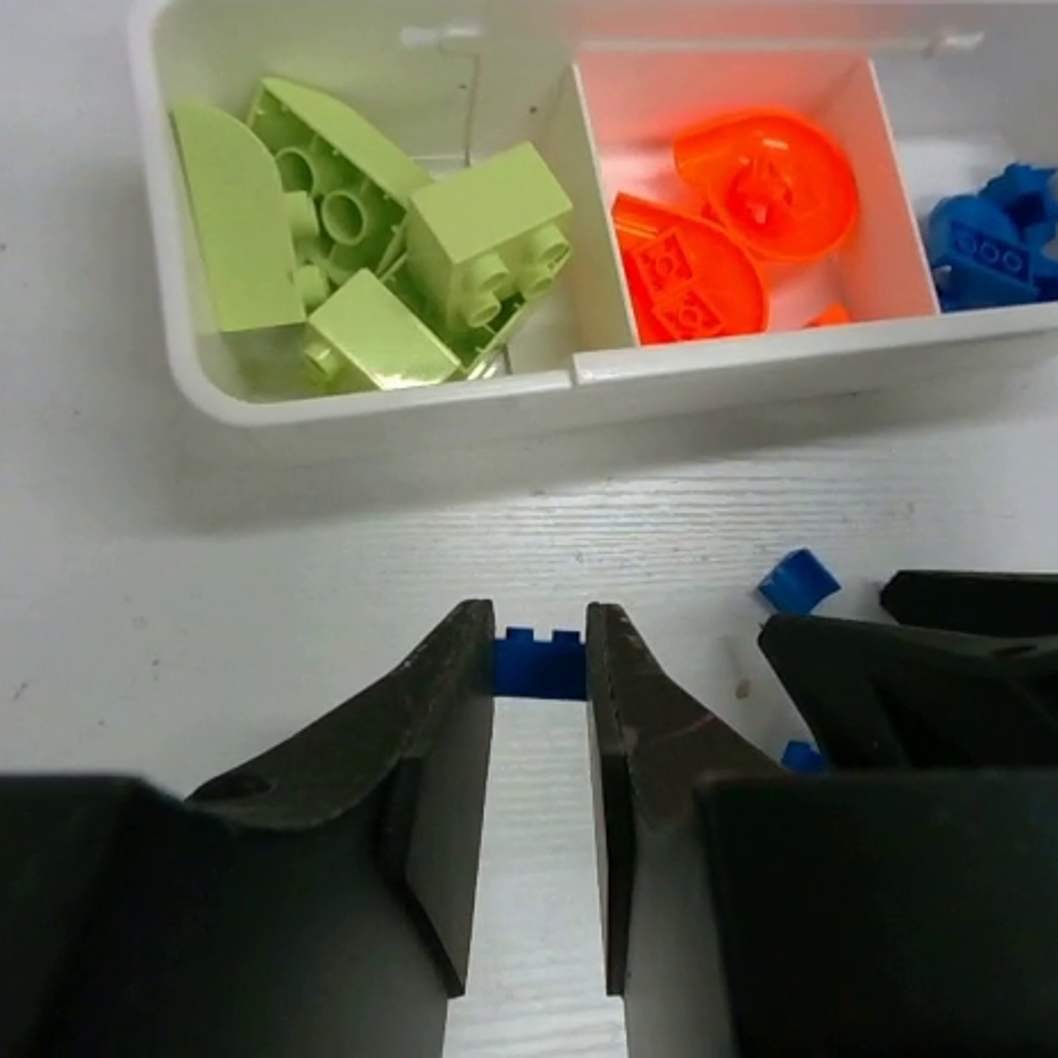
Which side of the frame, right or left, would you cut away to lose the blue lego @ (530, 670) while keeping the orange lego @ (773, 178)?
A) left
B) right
A)
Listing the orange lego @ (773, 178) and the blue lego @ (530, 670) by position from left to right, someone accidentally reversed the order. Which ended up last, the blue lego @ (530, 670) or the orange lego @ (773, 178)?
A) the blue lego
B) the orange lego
A)
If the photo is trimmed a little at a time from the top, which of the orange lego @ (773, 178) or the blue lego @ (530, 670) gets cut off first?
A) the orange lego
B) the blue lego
A)
